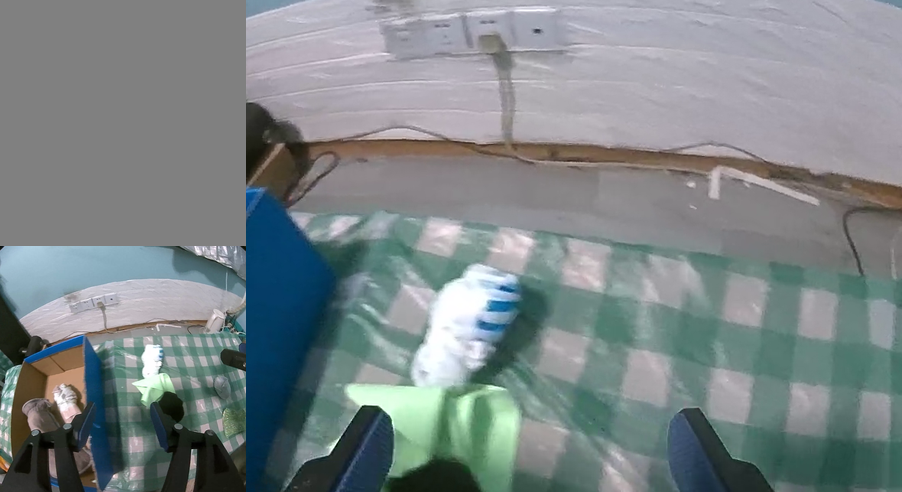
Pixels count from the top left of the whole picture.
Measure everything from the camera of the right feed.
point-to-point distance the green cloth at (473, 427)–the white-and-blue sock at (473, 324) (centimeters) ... 6.5
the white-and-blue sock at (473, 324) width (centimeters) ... 4.8
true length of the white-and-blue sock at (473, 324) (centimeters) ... 8.3
